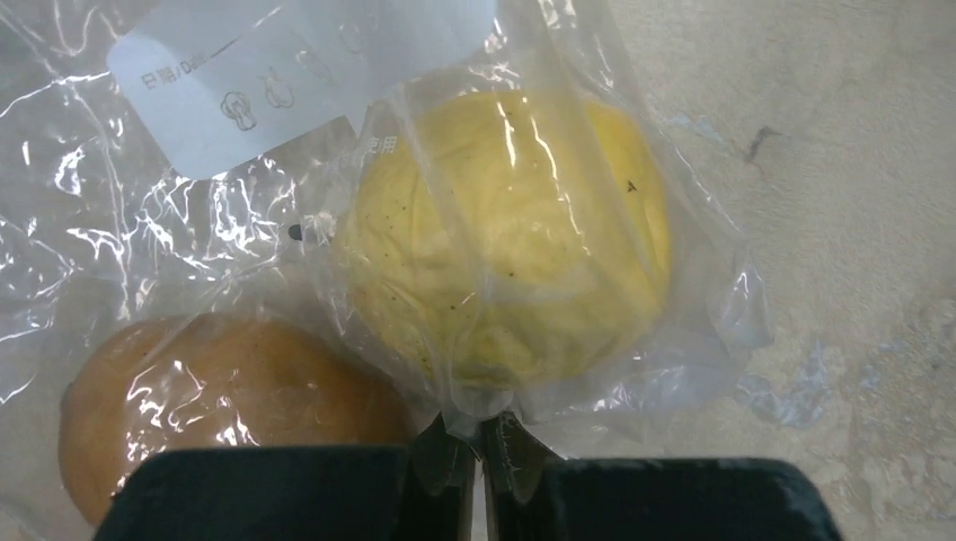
Left/right direction to push the yellow fruit @ <506, 264> to the brown fruit @ <213, 380>: left.
The vertical direction in the picture that takes the brown fruit @ <213, 380> to the yellow fruit @ <506, 264> is up.
